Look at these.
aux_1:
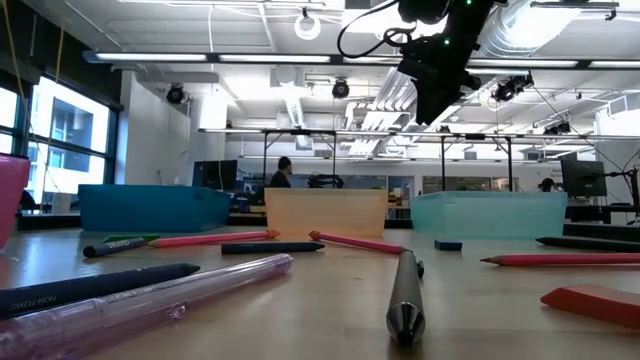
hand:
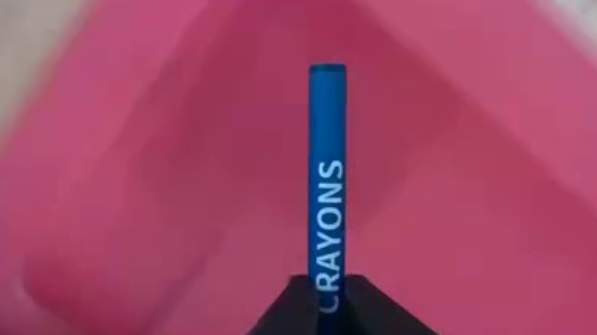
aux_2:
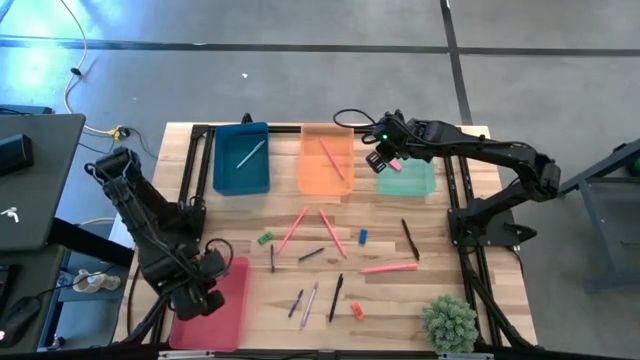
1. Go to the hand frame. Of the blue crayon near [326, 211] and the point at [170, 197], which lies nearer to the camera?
The blue crayon near [326, 211] is closer to the camera.
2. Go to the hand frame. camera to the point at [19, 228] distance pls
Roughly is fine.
Estimated at 0.19 meters.
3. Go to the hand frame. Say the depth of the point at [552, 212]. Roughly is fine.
0.21 meters, roughly.
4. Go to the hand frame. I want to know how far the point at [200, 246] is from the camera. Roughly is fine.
It's about 0.19 meters away.
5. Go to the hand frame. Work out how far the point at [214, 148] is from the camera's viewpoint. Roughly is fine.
0.19 meters from the camera.
